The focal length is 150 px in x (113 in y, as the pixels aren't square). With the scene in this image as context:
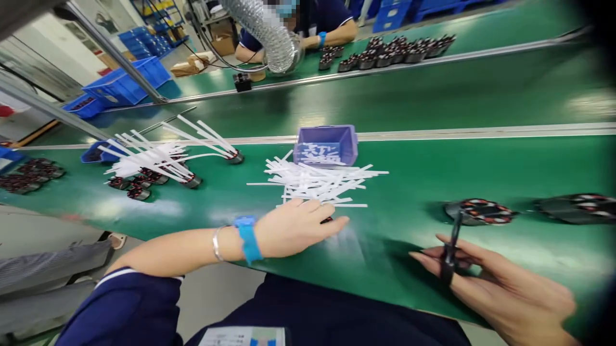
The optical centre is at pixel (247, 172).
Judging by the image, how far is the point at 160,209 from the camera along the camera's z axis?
426 millimetres

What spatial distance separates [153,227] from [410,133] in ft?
2.40

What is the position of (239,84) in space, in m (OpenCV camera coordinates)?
(-0.034, -0.528, 0.686)

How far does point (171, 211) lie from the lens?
42.3 centimetres

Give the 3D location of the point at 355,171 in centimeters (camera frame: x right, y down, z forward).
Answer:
(23.6, -0.4, 33.1)

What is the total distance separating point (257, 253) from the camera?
18.2cm

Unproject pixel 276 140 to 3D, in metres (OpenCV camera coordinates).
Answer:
(0.090, -0.126, 0.449)

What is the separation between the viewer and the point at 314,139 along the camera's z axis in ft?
1.32

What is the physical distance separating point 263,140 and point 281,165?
0.13 metres

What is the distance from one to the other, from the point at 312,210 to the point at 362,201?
0.15 meters

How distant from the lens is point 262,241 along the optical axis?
0.19 m

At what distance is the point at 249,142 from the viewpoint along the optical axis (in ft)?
1.49

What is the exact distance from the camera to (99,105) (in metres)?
1.04

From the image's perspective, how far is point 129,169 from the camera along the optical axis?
52.7 cm

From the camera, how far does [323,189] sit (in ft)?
1.04
